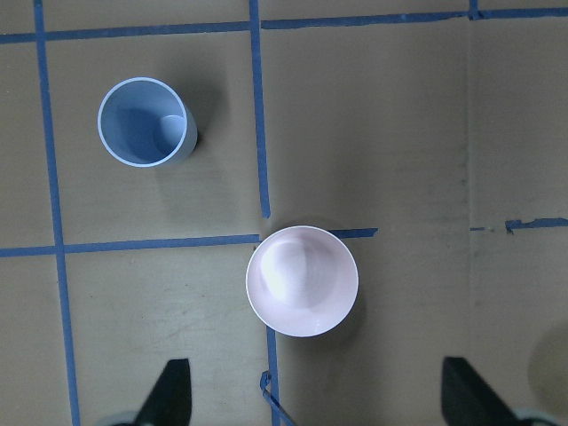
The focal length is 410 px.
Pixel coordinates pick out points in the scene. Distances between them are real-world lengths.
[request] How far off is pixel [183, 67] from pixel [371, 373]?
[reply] 41.7 centimetres.
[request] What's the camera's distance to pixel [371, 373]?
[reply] 49.0 centimetres.
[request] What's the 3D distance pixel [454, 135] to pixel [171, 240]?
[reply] 34.6 centimetres.
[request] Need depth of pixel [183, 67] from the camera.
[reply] 45.9 centimetres.
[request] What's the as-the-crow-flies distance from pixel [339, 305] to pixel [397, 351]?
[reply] 10.4 centimetres.
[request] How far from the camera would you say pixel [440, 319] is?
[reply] 48.5 centimetres.
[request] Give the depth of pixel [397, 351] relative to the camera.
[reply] 48.8 centimetres.
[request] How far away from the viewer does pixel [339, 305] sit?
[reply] 44.9 centimetres.
